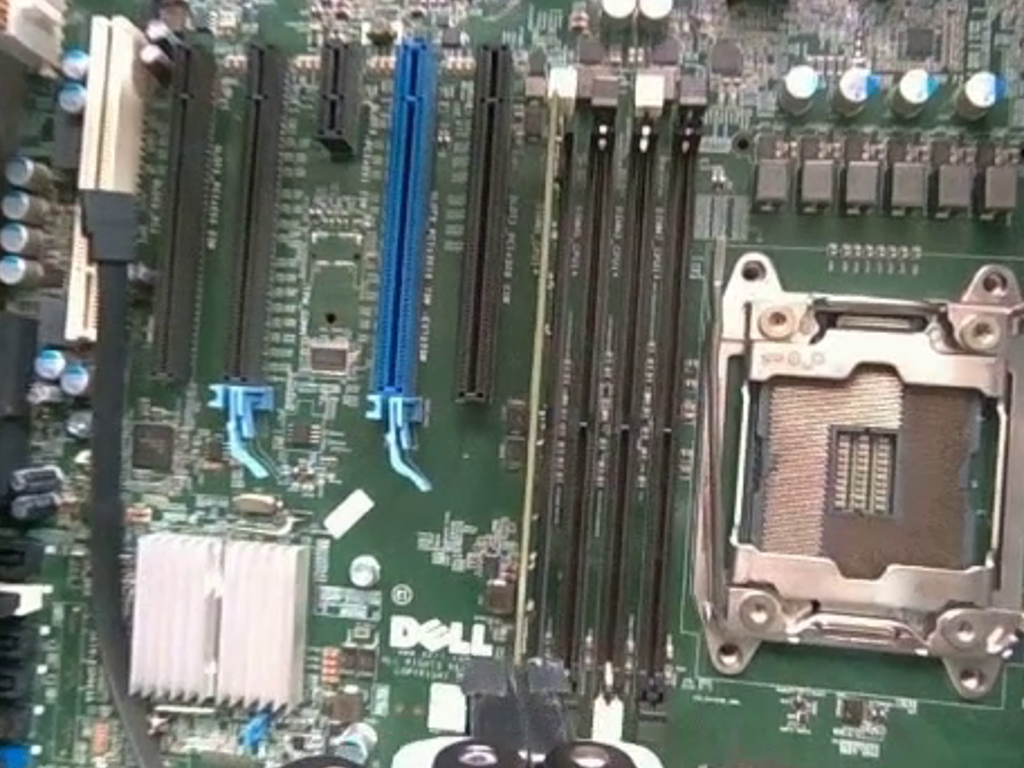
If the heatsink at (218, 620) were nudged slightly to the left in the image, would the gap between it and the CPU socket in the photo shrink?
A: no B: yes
A

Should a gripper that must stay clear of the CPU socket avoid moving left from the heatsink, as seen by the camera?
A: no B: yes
A

